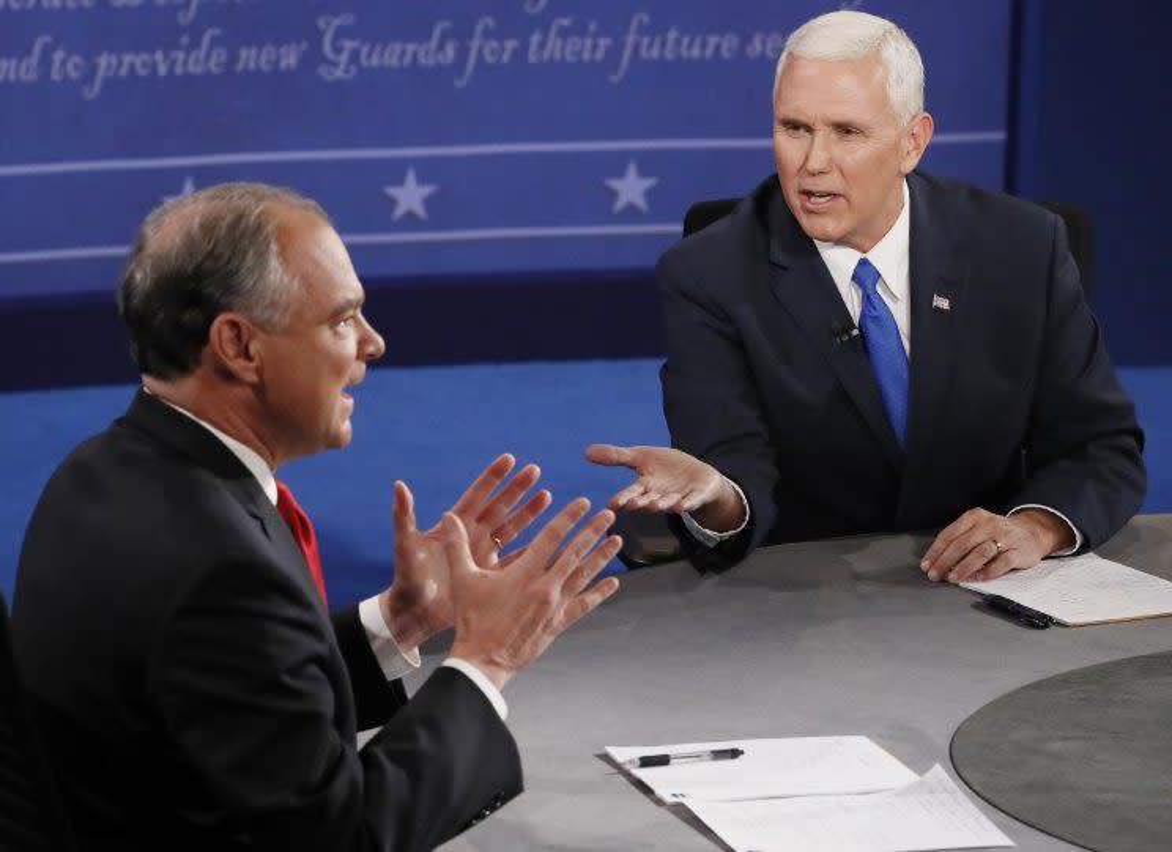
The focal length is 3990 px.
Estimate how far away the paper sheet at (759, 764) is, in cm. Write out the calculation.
Opposite edges: (631, 776), (899, 760)
Actual size across the line of sight ≈ 29.0 cm
Apparent size = sqrt((899 - 631)^2 + (776 - 760)^2) = 268 px
Depth = focal length * actual size / apparent size = 3990 * 29.0 / 268 = 431.8 cm
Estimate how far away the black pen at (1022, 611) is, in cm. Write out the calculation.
Opposite edges: (983, 598), (1051, 626)
Actual size across the line of sight ≈ 9.9 cm
Apparent size = sqrt((1051 - 983)^2 + (626 - 598)^2) = 74 px
Depth = focal length * actual size / apparent size = 3990 * 9.9 / 74 = 533.8 cm
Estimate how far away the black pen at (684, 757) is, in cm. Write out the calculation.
Opposite edges: (627, 762), (744, 754)
Actual size across the line of sight ≈ 12.9 cm
Apparent size = sqrt((744 - 627)^2 + (762 - 754)^2) = 117 px
Depth = focal length * actual size / apparent size = 3990 * 12.9 / 117 = 439.9 cm
